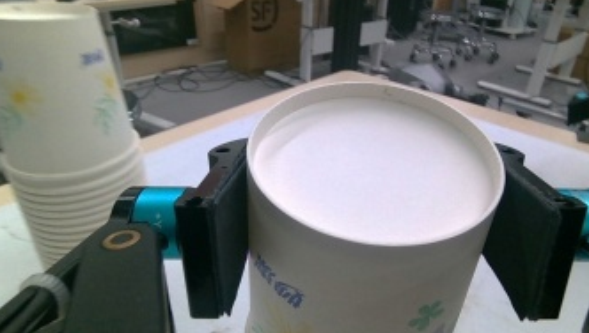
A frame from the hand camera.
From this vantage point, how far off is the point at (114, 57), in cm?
The camera is 179.9 centimetres from the point at (114, 57).

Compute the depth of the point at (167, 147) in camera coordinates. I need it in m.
Close to 0.459 metres.

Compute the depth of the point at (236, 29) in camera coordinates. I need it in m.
Maybe 2.590 metres.

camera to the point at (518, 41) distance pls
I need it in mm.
Looks like 4093 millimetres.

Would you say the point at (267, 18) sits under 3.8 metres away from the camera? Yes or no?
yes

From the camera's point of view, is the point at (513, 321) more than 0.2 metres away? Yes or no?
yes

